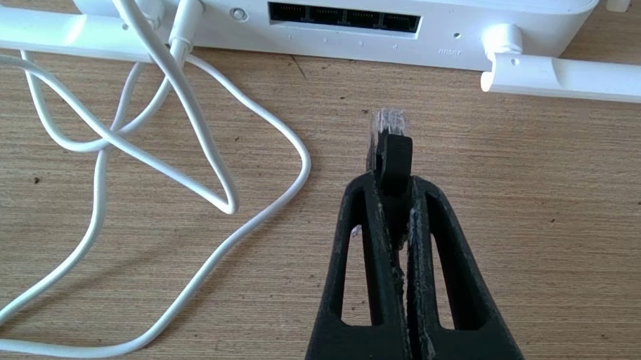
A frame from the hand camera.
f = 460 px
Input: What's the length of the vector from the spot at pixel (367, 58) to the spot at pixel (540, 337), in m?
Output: 0.120 m
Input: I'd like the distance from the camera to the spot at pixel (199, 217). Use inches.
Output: 6.1 in
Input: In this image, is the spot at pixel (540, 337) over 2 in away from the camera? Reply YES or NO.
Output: YES
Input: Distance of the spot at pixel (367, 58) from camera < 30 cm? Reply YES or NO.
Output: YES
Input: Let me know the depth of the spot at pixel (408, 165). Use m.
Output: 0.115 m
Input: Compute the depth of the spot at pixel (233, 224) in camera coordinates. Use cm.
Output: 15.5 cm
